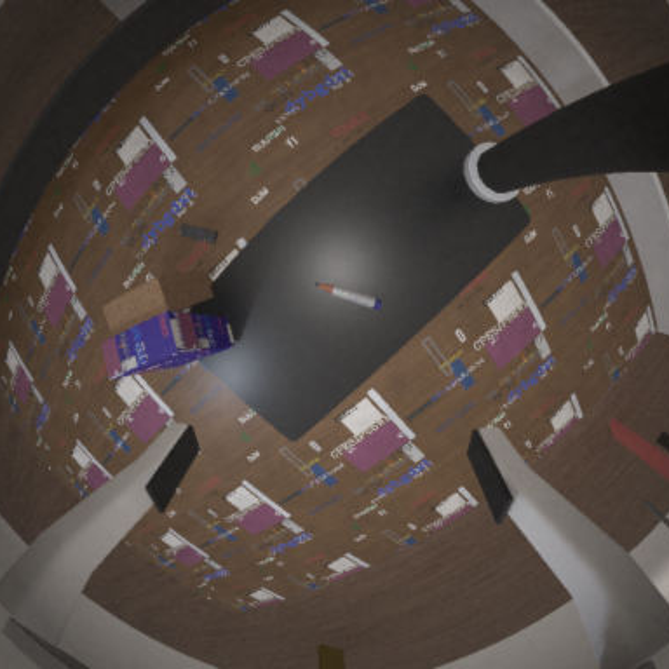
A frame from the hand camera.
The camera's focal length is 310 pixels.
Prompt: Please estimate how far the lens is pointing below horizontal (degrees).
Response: 76

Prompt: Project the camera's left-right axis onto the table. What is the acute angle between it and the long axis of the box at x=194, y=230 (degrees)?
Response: 17

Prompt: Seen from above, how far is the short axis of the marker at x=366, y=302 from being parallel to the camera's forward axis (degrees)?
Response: 18

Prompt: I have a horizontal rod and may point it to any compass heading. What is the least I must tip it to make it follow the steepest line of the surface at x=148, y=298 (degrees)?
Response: 0

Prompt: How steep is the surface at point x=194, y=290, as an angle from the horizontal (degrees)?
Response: 90

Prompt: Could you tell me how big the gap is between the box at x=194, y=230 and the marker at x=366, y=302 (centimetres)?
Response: 15.0

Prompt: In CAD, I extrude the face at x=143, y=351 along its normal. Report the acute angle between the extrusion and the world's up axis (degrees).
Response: 15

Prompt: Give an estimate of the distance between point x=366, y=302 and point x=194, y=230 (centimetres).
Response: 25.5

